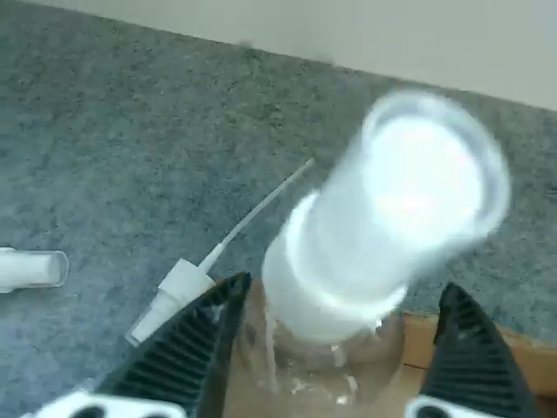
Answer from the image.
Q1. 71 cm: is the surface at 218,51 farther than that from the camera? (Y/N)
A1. N

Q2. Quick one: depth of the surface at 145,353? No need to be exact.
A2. 8 cm

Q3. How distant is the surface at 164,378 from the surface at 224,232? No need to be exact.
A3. 14 cm

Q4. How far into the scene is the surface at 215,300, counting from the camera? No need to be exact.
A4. 11 cm

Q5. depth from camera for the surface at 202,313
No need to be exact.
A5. 10 cm

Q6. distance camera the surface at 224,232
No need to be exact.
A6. 21 cm

